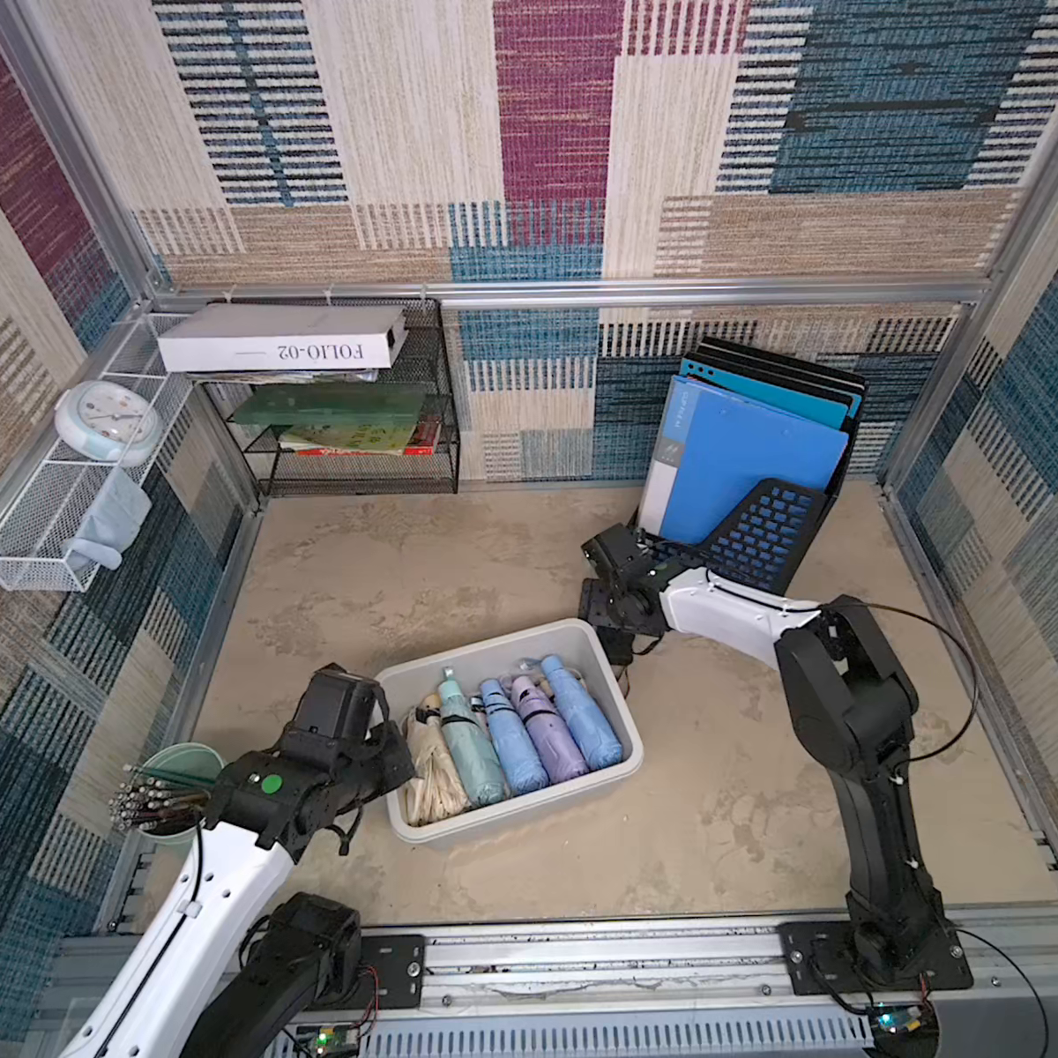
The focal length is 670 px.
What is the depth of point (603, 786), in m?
0.750
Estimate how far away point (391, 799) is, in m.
0.733
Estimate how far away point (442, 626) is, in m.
1.047
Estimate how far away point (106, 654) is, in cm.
86.1
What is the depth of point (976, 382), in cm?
102.8
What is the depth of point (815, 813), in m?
0.861
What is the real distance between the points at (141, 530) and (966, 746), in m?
1.074
